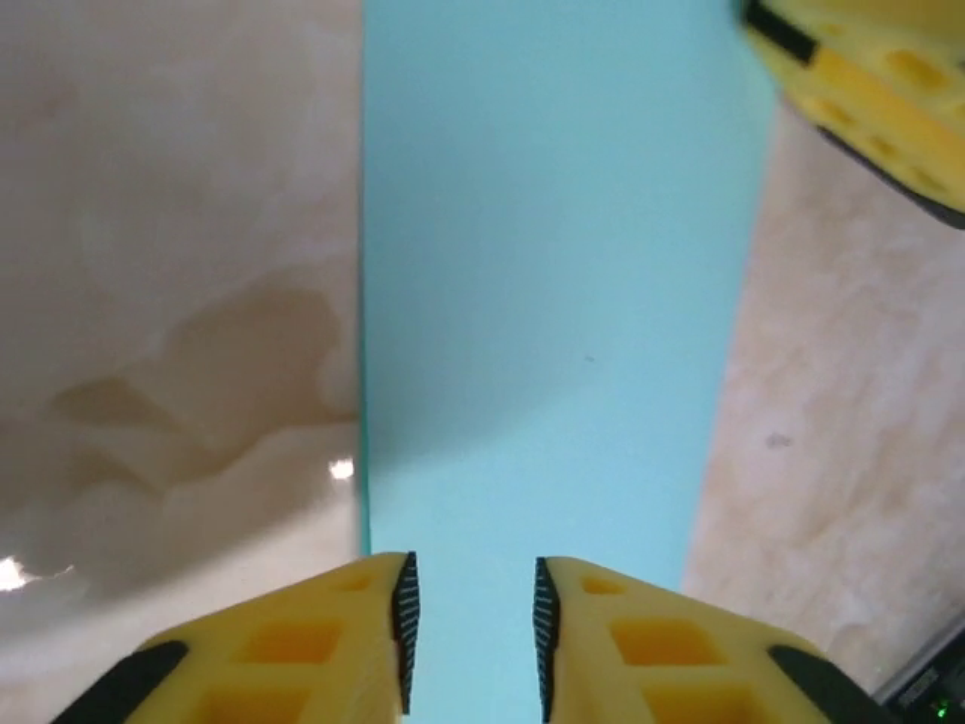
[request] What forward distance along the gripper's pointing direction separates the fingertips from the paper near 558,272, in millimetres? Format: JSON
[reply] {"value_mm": 43}
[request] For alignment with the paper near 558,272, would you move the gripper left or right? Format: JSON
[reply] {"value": "right"}
